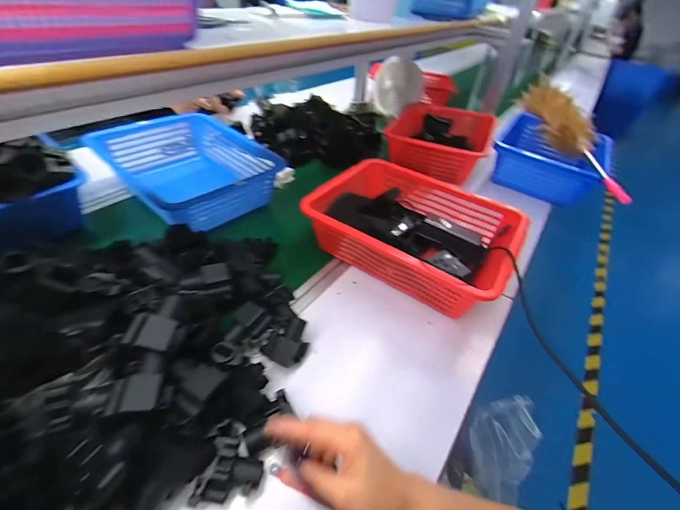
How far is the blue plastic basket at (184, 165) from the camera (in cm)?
77.3
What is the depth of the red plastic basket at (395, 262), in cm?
65.5
